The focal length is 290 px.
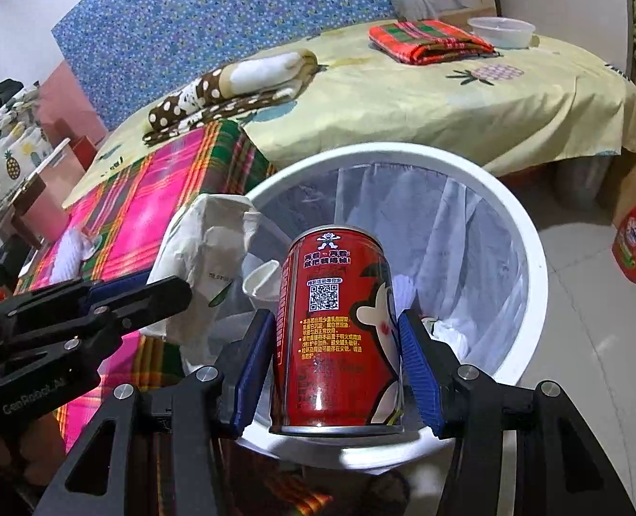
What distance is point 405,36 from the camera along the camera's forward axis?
24.08 inches

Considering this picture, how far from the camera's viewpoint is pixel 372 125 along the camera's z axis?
1.484 ft

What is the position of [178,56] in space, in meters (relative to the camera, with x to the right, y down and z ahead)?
(-0.681, -0.944, 1.043)

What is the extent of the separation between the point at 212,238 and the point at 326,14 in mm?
1351

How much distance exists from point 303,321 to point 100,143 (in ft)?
5.88

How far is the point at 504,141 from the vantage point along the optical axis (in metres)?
0.44

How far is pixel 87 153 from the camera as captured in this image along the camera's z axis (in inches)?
44.06

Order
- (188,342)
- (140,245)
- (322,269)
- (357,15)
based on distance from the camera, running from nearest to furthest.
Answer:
(322,269) < (188,342) < (140,245) < (357,15)

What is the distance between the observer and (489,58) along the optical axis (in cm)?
50.8

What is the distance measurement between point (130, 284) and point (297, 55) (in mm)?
658

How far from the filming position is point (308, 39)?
103.2 cm

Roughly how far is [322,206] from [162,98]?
4.528 feet

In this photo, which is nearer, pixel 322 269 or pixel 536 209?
pixel 322 269

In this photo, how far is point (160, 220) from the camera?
289 millimetres

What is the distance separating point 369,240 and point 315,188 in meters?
0.16

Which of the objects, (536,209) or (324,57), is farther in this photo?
(324,57)

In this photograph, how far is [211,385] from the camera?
7.3 cm

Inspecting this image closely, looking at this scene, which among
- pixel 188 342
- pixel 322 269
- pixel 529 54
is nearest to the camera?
pixel 322 269

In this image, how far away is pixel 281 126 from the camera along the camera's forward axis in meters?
0.51

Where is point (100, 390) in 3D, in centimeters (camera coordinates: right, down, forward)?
(-17.6, 10.8, 17.1)

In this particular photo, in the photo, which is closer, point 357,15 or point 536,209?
point 536,209

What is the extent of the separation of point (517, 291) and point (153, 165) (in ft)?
1.59

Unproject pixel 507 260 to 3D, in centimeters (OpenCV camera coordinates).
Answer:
(12.7, 0.3, 16.8)
